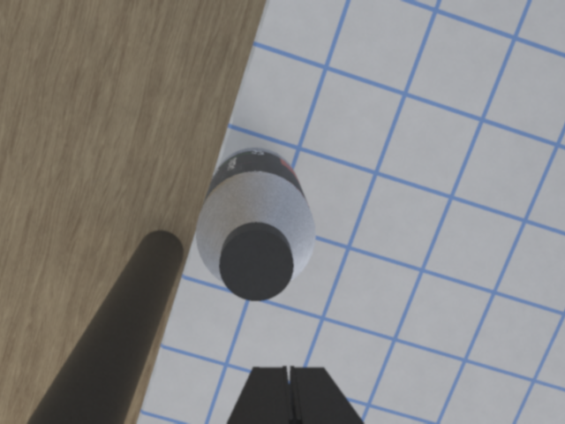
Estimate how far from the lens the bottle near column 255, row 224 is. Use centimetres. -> The bottle near column 255, row 224 sits 25.2cm from the camera.
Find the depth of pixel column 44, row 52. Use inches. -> The distance from the camera to pixel column 44, row 52 is 44.2in.
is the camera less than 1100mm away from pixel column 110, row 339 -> Yes
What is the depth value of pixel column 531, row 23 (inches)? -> Pixel column 531, row 23 sits 14.8in from the camera.
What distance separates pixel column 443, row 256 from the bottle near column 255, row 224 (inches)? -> Between pixel column 443, row 256 and the bottle near column 255, row 224, the distance is 7.7in.
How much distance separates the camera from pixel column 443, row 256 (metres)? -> The z-distance from the camera to pixel column 443, row 256 is 0.408m.
